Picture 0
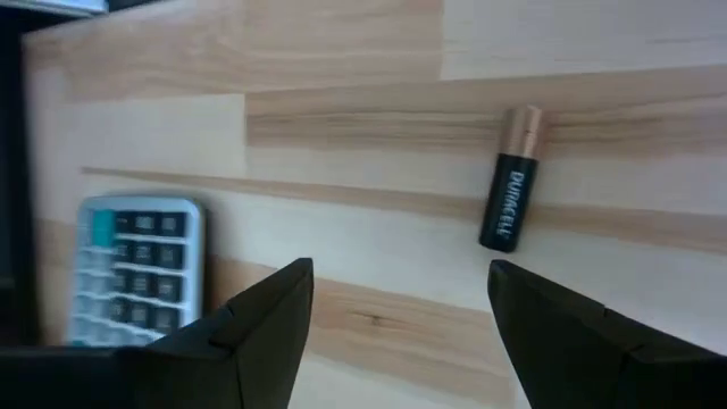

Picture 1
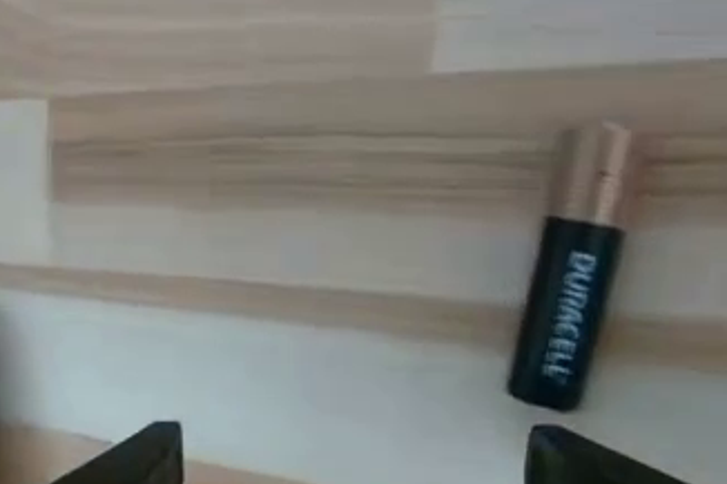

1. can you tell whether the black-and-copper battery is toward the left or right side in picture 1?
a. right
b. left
a.
